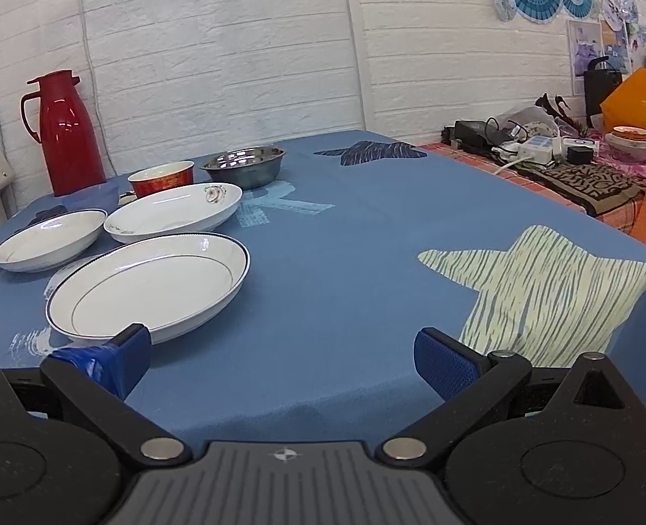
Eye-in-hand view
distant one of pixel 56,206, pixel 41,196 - Pixel 41,196
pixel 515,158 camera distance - 91.3 cm
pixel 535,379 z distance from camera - 8.3 cm
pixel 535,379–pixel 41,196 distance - 114.5 cm
